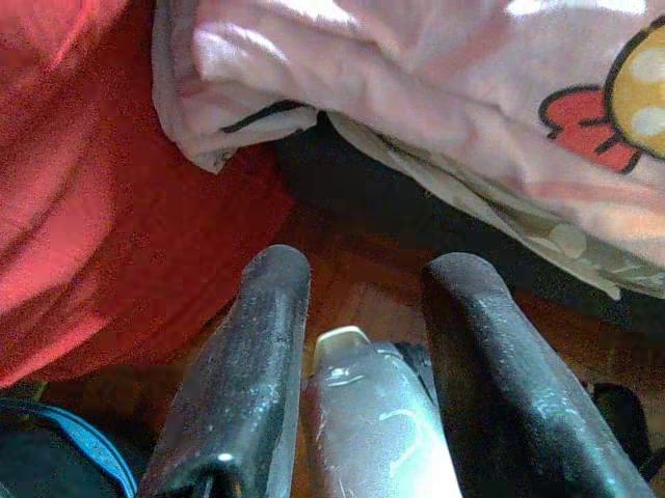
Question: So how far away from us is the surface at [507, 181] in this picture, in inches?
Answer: 10.7in

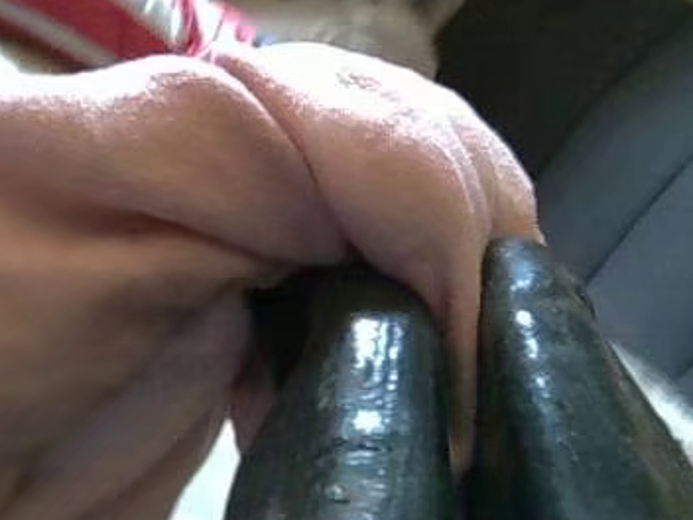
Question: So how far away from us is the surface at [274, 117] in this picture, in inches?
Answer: 3.1in

